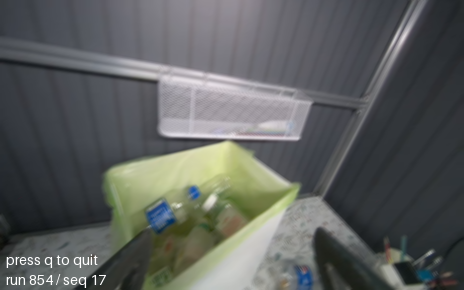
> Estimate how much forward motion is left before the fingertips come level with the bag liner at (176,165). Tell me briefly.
Close to 248 mm.
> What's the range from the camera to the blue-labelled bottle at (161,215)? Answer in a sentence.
The blue-labelled bottle at (161,215) sits about 337 mm away.
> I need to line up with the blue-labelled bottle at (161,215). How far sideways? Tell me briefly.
Best guess: 144 mm left.
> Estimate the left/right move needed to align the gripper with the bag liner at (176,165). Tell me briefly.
Probably 122 mm left.
